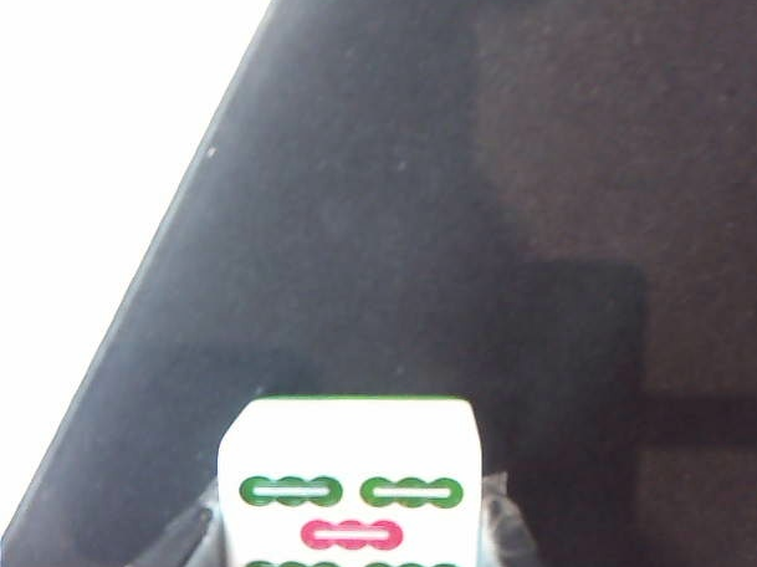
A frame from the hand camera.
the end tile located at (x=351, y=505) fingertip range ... 0.3 cm
